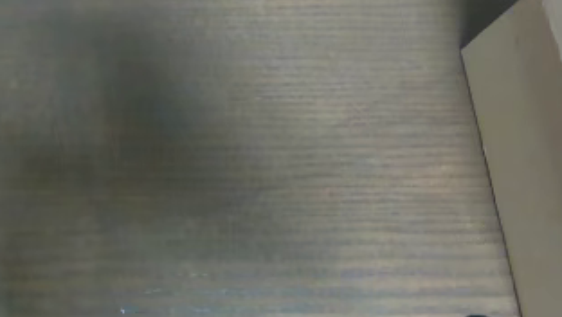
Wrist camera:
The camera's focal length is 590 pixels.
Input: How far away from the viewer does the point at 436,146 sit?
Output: 29.0 cm.
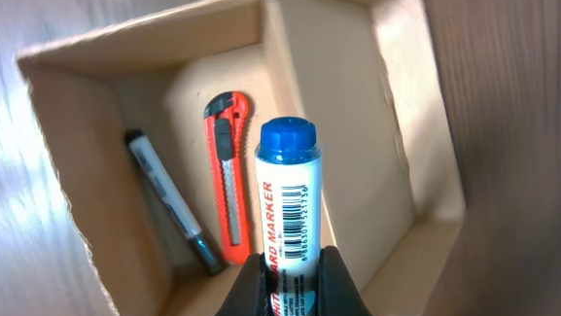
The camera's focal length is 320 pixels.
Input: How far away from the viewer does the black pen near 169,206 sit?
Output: 26.9 cm.
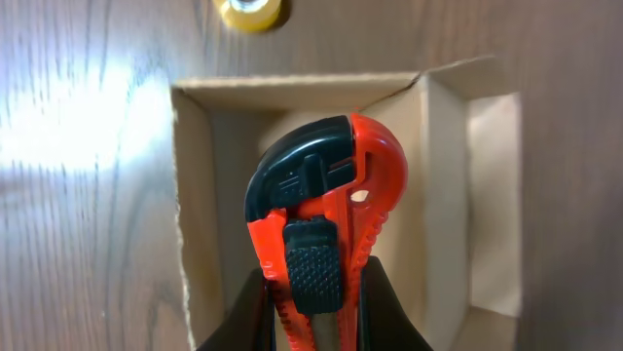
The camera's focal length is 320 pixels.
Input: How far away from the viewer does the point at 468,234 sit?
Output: 29.7 cm.
